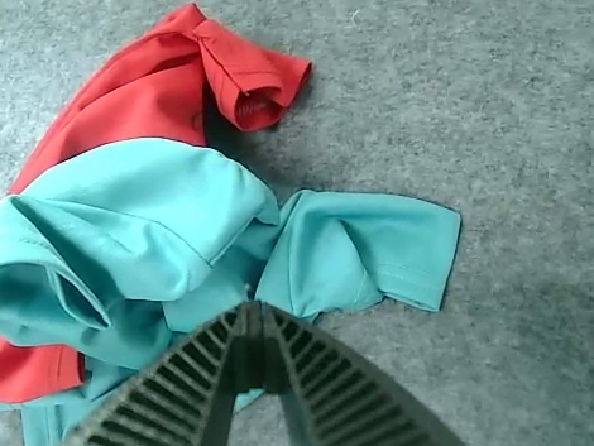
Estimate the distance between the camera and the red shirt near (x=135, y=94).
Around 293 mm.
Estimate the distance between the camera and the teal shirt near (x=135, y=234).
Around 251 mm.
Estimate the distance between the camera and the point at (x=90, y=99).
Around 303 mm.
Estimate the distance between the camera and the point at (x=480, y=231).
Around 305 mm.
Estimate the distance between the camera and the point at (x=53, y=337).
Around 261 mm.
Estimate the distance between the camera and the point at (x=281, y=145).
Around 351 mm.
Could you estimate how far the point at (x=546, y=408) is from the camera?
Around 268 mm.
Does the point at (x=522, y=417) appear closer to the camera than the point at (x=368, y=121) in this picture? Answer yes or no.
Yes.
